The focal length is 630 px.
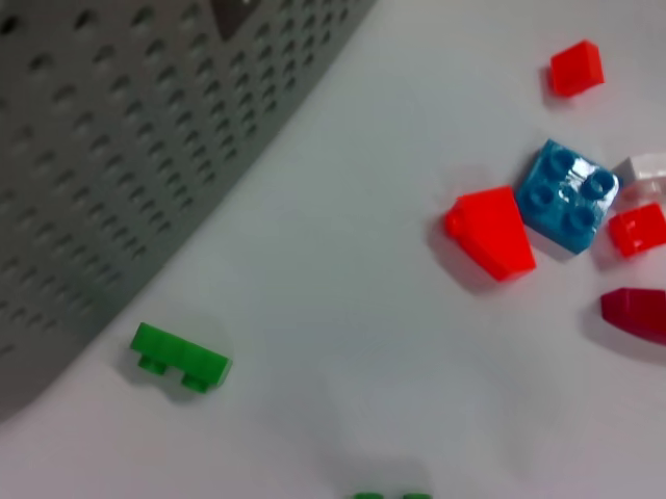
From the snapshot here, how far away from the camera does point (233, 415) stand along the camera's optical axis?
0.22 metres

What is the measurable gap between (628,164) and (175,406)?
184 millimetres

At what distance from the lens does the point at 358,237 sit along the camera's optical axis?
0.24 metres

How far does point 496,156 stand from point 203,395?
0.463ft

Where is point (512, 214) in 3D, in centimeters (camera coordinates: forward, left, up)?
(22.4, -6.6, 1.4)

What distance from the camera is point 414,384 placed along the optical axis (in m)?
0.22

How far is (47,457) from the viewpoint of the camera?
213 mm

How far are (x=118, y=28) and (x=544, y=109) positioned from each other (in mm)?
186

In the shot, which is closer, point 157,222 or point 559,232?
point 157,222

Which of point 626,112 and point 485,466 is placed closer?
point 485,466

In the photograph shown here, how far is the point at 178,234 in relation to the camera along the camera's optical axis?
20.8 centimetres

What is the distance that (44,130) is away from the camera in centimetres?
11.5

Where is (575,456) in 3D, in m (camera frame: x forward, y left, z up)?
(0.219, -0.085, -0.070)

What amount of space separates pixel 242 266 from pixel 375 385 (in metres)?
0.06

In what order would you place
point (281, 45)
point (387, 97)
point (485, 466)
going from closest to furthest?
1. point (281, 45)
2. point (485, 466)
3. point (387, 97)

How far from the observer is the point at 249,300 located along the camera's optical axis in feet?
0.75

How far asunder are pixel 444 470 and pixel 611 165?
132 mm

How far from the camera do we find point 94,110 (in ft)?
0.41

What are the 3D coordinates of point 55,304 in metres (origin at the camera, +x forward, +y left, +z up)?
(0.168, 0.071, -0.013)

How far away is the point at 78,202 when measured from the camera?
5.59 inches

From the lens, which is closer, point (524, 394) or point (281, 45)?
point (281, 45)

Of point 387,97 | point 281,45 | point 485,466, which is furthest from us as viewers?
point 387,97

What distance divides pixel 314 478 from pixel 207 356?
0.181ft
